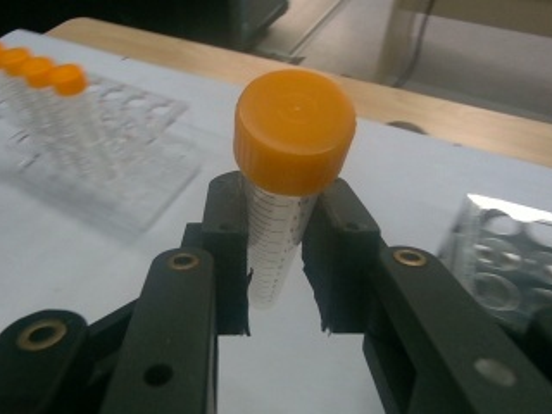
which one is more distant the spot at pixel (445, 61) or the spot at pixel (395, 30)
Answer: The more distant is the spot at pixel (445, 61).
Give me the range from the camera to the spot at pixel (23, 313). [millimeters]
Answer: Maybe 244 mm.
Report the depth value at the spot at pixel (385, 283). [millimeters]
Answer: Maybe 73 mm.
